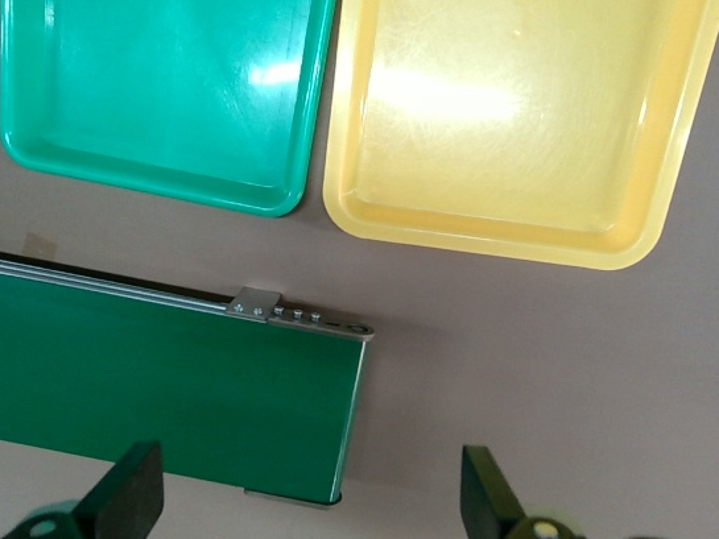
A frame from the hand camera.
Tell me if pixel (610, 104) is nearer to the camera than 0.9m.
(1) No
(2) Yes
2

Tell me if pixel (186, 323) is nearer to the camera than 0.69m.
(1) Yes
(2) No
1

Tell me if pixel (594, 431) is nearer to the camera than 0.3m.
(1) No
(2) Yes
1

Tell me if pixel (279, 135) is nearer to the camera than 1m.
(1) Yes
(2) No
1

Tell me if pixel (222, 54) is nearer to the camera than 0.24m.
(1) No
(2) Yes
1

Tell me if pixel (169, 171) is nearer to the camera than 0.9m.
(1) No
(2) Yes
2

